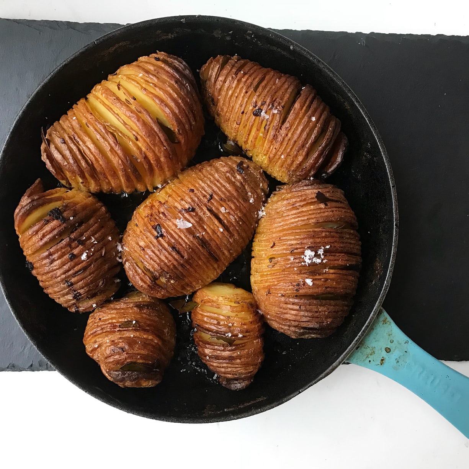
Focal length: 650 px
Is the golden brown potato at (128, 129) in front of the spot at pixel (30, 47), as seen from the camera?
yes

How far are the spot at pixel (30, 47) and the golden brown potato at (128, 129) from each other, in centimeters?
14.6 centimeters

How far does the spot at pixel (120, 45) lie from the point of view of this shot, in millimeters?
454 millimeters

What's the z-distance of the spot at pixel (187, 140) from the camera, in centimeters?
44.1 centimeters

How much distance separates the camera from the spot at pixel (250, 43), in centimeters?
46.2 centimeters

